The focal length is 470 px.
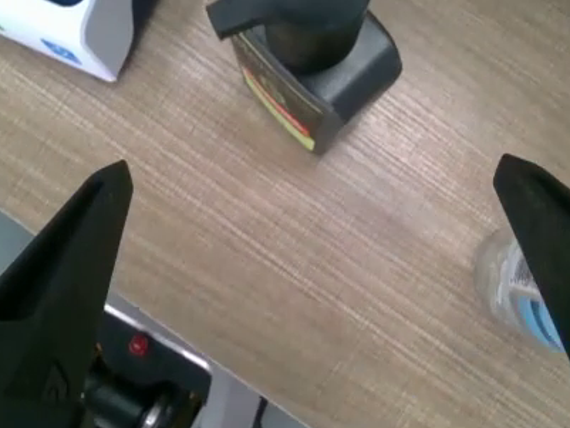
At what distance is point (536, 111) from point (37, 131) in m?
0.28

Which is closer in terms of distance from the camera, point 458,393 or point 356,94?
point 356,94

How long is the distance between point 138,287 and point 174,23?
15.2 centimetres

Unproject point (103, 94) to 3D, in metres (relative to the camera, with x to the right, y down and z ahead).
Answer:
(-0.104, -0.069, 0.263)

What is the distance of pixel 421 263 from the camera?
10.24 inches

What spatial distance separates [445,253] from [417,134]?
0.07 m

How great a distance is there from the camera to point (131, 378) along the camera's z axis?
2.411ft

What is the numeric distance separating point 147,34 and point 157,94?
35mm

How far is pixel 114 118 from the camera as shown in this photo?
263 mm

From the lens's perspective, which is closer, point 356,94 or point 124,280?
point 356,94

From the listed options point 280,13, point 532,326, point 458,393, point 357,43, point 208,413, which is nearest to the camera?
point 280,13

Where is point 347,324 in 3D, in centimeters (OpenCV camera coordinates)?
(3.4, 6.0, 25.9)

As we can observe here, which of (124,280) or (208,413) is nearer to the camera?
(124,280)

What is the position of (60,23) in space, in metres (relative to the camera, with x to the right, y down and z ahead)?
(-0.103, -0.088, 0.208)

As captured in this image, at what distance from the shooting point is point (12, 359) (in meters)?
0.07

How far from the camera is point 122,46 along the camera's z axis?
0.24 m

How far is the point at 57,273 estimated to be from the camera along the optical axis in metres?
0.08

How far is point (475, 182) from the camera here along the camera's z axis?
261mm

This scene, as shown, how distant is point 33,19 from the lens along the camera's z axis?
0.21 m

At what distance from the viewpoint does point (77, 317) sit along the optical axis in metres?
0.09

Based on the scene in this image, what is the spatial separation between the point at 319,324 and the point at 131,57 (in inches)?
7.27

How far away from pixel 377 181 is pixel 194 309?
0.12 metres

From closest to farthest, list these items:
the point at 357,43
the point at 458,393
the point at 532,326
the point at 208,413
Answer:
the point at 357,43 → the point at 532,326 → the point at 458,393 → the point at 208,413
